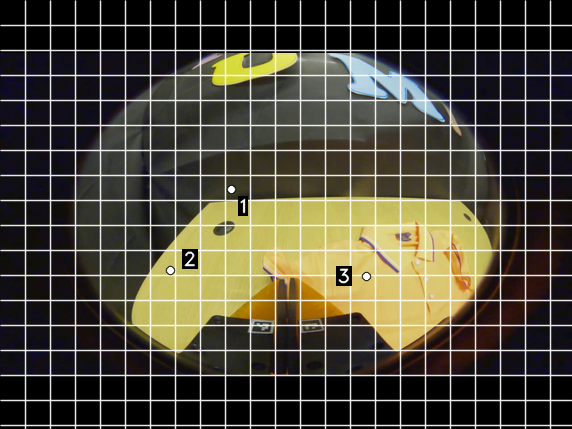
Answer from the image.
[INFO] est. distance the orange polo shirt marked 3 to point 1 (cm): 46.7
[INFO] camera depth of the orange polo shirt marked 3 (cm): 17.7
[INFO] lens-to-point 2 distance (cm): 19.9
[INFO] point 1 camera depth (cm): 45.4
